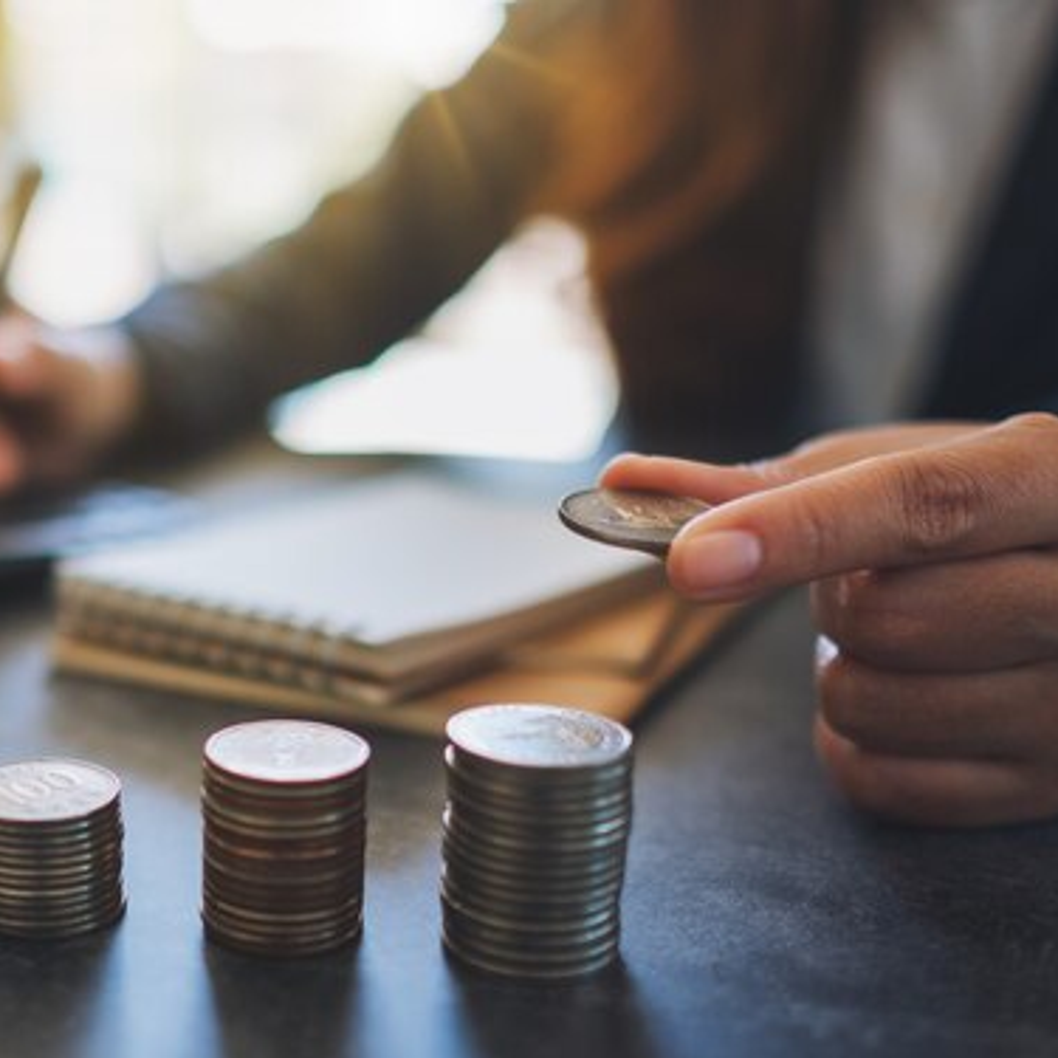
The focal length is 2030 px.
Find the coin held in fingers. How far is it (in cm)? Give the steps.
Pixel: (630, 517)
Edge pixels: (557, 514), (703, 512)
Apparent size = sqrt((703 - 557)**2 + (514 - 512)**2) = 146 px
True size ~ 2.4 cm
Distance from the camera = focal length * true size / apparent size = 2030 * 2.4 / 146 = 33.4 cm
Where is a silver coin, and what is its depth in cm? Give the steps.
Pixel: (540, 737)
Edge pixels: (447, 732), (630, 743)
Apparent size = sqrt((630 - 447)**2 + (743 - 732)**2) = 183 px
True size ~ 2.8 cm
Distance from the camera = focal length * true size / apparent size = 2030 * 2.8 / 183 = 31.1 cm
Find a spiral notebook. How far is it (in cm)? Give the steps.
Pixel: (368, 602)
Edge pixels: (57, 607), (684, 607)
Apparent size = 684 - 57 = 627 px
True size ~ 12.9 cm
Distance from the camera = focal length * true size / apparent size = 2030 * 12.9 / 627 = 41.8 cm
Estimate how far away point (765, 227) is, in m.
0.656
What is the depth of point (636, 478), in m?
0.347
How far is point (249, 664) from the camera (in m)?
0.403
